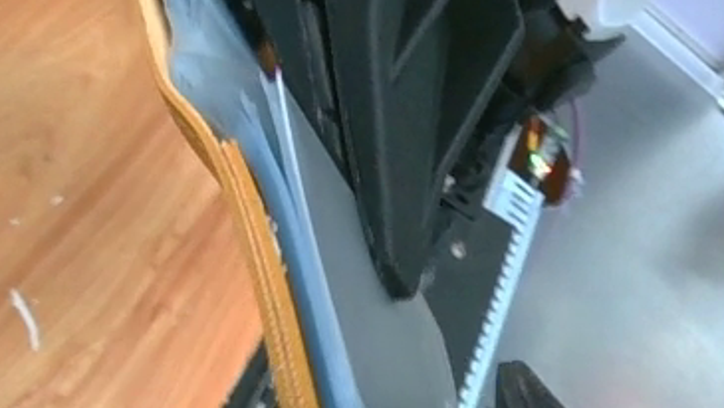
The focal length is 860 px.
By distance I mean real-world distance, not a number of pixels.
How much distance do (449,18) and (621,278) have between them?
0.55 metres

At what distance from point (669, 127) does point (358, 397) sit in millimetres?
784

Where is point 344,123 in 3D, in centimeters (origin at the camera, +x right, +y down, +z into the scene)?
(-0.3, -1.3, 13.9)

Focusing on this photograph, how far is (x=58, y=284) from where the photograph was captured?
1.519 ft

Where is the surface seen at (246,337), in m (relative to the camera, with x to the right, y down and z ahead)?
(-0.066, 0.078, 0.502)

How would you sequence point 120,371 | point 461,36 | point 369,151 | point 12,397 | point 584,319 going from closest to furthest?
point 369,151 → point 461,36 → point 12,397 → point 120,371 → point 584,319

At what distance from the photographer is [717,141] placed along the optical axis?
848 millimetres

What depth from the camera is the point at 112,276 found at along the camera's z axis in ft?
1.57

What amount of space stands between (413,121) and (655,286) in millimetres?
605

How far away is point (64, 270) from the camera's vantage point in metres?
0.47

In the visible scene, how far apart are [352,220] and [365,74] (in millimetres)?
24

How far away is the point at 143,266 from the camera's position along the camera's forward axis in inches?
19.32

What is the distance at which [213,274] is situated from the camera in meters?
0.51

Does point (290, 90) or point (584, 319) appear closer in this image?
point (290, 90)

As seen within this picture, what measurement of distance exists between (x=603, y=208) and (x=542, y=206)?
74 mm

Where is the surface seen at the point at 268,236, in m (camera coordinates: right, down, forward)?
(-0.011, 0.004, 0.100)

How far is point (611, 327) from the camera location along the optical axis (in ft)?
2.13

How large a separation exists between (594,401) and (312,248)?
1.802 feet

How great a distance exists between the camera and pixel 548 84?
0.58m

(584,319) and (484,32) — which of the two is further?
(584,319)

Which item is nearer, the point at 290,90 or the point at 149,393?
the point at 290,90

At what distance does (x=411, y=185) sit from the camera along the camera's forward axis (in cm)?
14.2

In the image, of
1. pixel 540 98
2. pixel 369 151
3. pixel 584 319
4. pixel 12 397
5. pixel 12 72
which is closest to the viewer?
pixel 369 151
